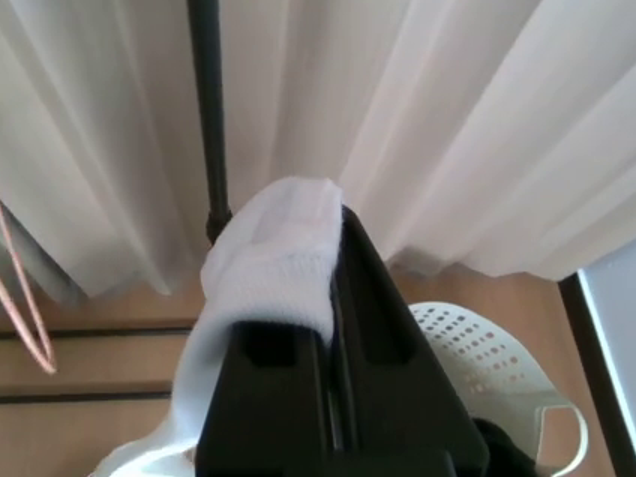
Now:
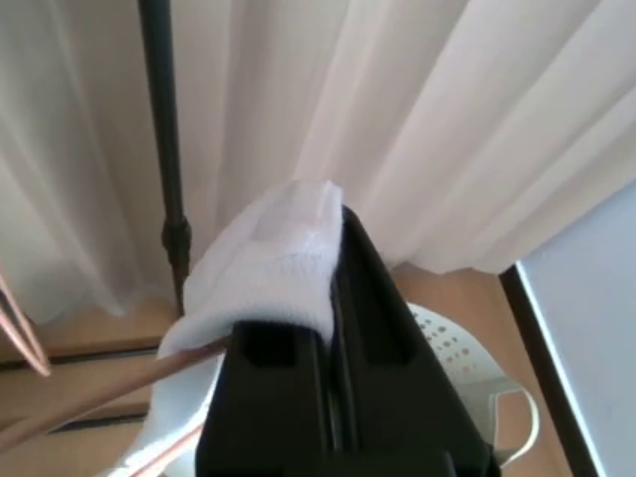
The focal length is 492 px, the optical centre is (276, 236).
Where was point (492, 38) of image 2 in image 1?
[566, 36]
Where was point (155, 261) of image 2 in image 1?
[203, 245]
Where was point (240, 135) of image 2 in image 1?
[293, 127]
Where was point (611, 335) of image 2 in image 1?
out of view
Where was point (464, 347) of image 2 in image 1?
[512, 355]
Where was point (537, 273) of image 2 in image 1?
[599, 284]
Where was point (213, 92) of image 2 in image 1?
[268, 83]
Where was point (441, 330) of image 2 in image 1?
[489, 336]
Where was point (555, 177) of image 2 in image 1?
[629, 184]
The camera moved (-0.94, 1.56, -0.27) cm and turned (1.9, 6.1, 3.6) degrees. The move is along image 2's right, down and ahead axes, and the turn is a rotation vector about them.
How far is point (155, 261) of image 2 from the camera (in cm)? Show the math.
In image 1: (203, 245)
Lens distortion: small
Without the rotation = (203, 245) rotated by (-1.9, -6.1, -3.6) degrees = (150, 268)
Disparity in y = 268 − 261 = 7 px, too small to triangulate
Depth ≈ 114.4 cm
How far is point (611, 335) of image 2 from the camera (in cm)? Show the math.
In image 1: out of view, so can't triangulate
Depth ≈ 116.6 cm
